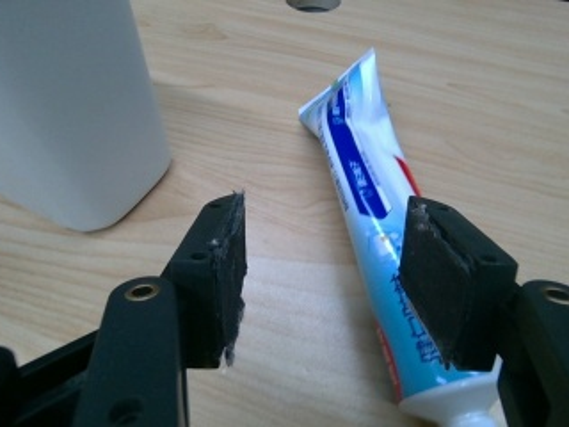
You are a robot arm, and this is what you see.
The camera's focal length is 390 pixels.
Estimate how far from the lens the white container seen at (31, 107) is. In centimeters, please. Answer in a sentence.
Its depth is about 13.3 centimetres.
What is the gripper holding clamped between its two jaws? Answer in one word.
Nothing
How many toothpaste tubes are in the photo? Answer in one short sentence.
There is one toothpaste tube.
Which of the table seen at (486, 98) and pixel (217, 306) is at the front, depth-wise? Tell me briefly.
Pixel (217, 306), by the look of it.
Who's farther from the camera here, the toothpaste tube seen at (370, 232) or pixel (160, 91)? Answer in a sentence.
That's pixel (160, 91).
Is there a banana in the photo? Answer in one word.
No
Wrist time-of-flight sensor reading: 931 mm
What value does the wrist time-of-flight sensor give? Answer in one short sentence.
The wrist time-of-flight sensor reads 931 mm.
